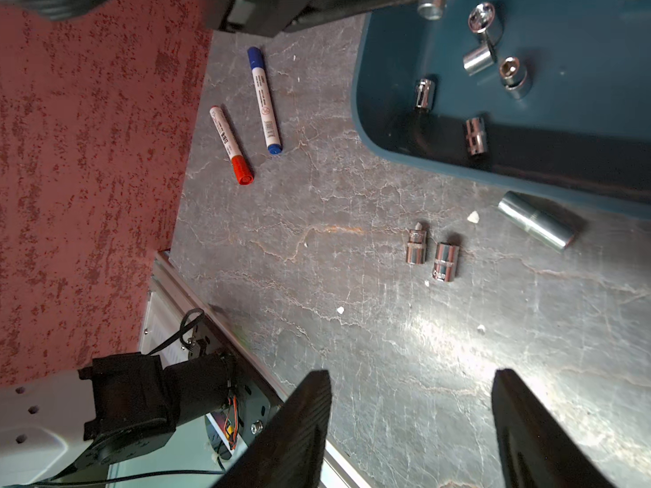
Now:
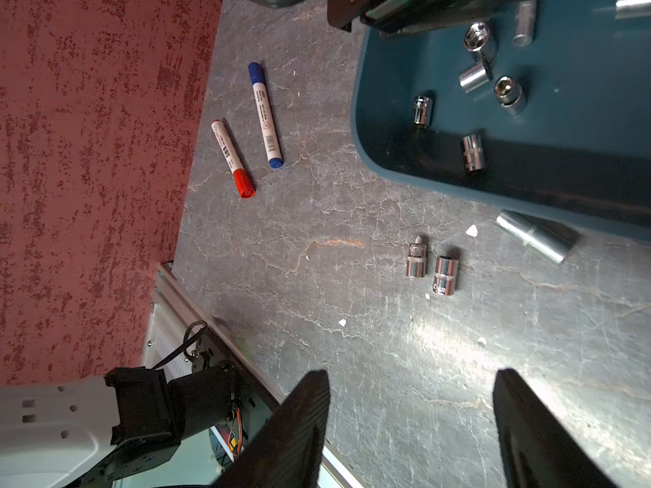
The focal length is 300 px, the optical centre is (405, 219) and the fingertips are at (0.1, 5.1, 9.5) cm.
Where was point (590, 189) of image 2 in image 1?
[594, 173]
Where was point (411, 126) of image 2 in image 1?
[413, 110]
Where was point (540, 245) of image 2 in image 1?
[543, 231]
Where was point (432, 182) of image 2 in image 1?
[434, 163]
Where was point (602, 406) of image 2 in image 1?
[602, 393]
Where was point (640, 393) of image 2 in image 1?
[641, 381]
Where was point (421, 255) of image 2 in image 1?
[421, 242]
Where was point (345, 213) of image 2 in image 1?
[344, 200]
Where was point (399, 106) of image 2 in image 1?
[401, 89]
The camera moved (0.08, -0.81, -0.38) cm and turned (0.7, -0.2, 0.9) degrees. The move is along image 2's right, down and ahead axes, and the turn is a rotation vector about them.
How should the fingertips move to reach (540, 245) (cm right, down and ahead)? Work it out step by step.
Match in image 1: (543, 231)
Lens distortion: small
Without the rotation = (543, 231) rotated by (-0.7, 0.2, -0.9) degrees = (545, 233)
Shift in y = 233 − 245 = -12 px
Pixels from centre = 233 − 219 = 14 px
Depth = (focal length × move down − pixels from centre × move ahead) / shift = (300 × (-0.81) − 14 × (-0.38)) / (-12) = (-243 − (-5.32)) / (-12) = -237.68 / (-12) = 19.8 cm
Right of the camera = (x − centre x) × depth / focal length = (540 − 405) × 19.8 / 300 = 8.9 cm
Down from the camera = (y − centre y) × depth / focal length = (245 − 219) × 19.8 / 300 = 1.7 cm
From the fingertips = (right, down, depth) − fingertips = (8.9, 1.7, 19.8) − (0.1, 5.1, 9.5) = (8.8, -3.4, 10.3) cm
Is that point where the fingertips would close? no
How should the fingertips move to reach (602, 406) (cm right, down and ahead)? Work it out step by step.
Match in image 1: (602, 393)
Lens distortion: small, but non-square pixels can throw off triangulation
Depth ≈ 17.9 cm
Right of the camera ≈ 11.8 cm
Down from the camera ≈ 10.5 cm
From the fingertips = (right, down, depth) − fingertips = (11.8, 10.5, 17.9) − (0.1, 5.1, 9.5) = (11.7, 5.4, 8.4) cm
Is that point where the fingertips would close? no
